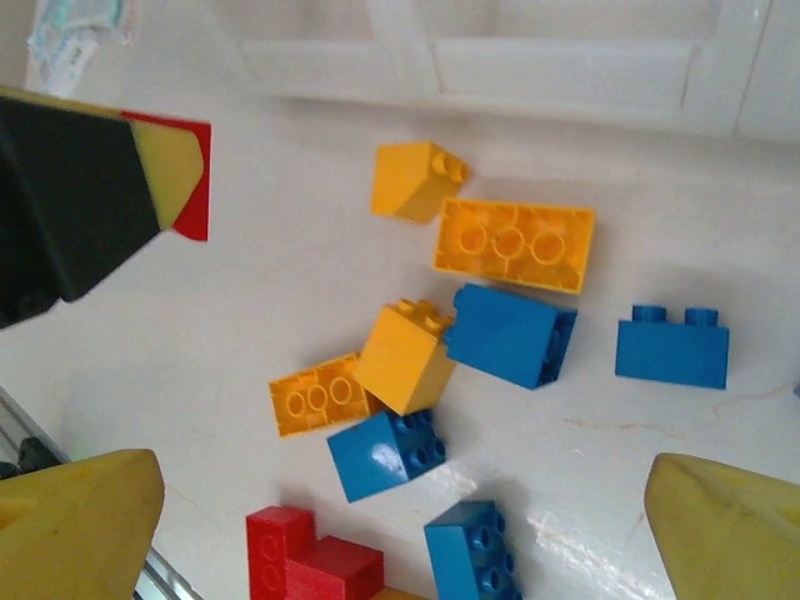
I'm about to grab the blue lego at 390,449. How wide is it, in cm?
It measures about 3.1cm.
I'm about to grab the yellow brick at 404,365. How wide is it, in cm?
It measures about 4.1cm.
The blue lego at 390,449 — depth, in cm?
That's 21.3cm.
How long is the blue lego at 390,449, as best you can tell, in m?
Best guess, 0.049m.
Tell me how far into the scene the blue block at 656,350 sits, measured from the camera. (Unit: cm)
The depth is 15.8cm.
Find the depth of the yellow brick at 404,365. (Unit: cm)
The depth is 21.1cm.
